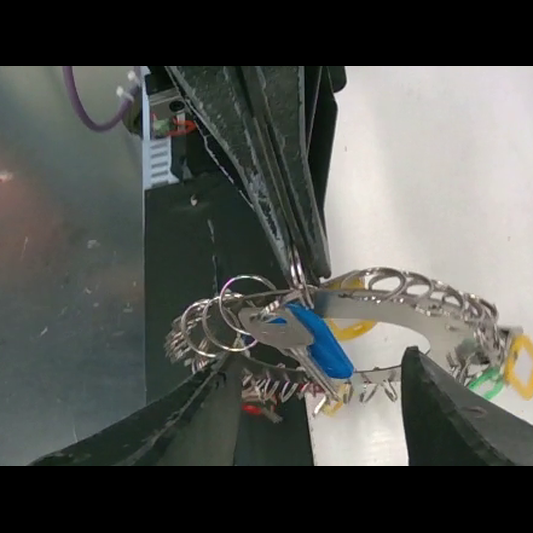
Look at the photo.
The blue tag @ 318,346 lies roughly 2 centimetres from the fingertips.
